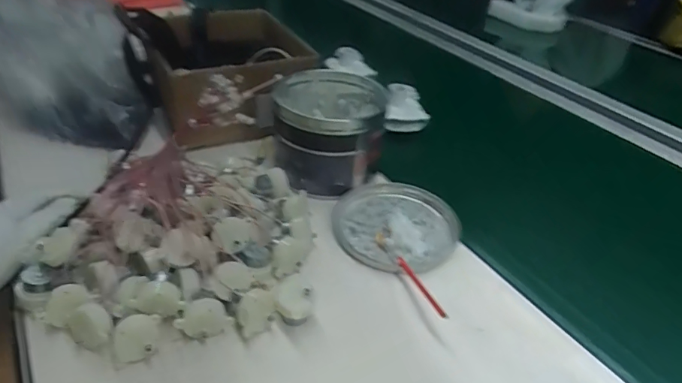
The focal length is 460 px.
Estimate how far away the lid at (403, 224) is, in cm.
50.1
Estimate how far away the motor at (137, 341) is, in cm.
34.1
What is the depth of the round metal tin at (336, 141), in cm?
55.1
